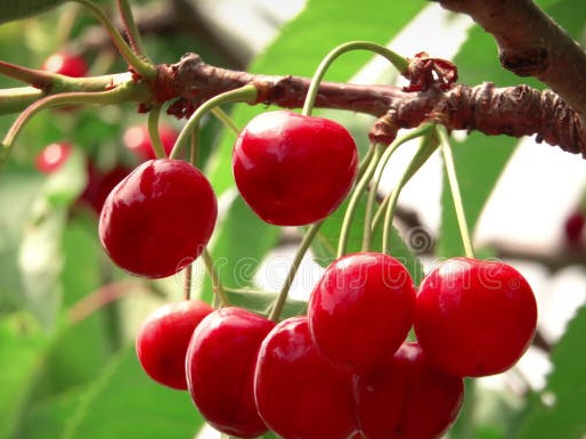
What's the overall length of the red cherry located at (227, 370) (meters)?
0.023 meters
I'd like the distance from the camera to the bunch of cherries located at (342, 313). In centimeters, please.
27.9 centimeters
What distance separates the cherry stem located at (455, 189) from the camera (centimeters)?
30.1 centimeters
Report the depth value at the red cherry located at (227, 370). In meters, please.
0.299 meters
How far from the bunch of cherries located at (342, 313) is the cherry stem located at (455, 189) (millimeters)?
37 millimeters
